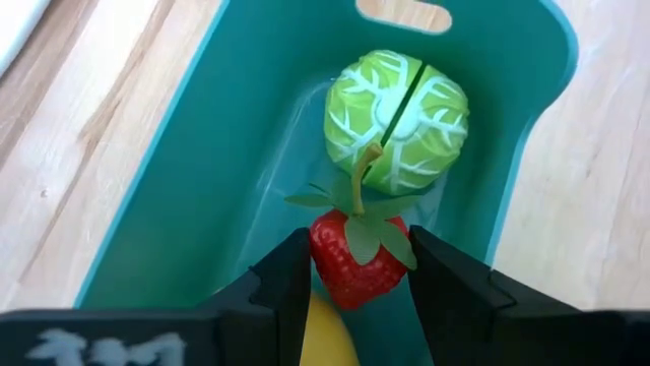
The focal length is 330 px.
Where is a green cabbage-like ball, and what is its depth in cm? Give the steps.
Position in the image: (423, 143)
Edge pixels: (335, 82), (452, 162)
Apparent span = √((452 - 335)² + (162 - 82)²) = 142 px
Physical span ≈ 4.9 cm
Depth = focal length · physical span / apparent span = 330 · 4.9 / 142 = 11.4 cm
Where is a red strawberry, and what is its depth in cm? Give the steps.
Position in the image: (355, 283)
Edge pixels: (310, 230), (381, 294)
Apparent span = √((381 - 310)² + (294 - 230)²) = 96 px
Physical span ≈ 2.7 cm
Depth = focal length · physical span / apparent span = 330 · 2.7 / 96 = 9.3 cm
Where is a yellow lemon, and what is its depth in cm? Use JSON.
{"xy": [328, 347], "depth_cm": 10.0}
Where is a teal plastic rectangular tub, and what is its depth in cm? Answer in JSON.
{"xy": [236, 156], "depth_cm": 13.1}
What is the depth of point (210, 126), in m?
0.112
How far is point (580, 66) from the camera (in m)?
0.146
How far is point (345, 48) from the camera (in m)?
0.137
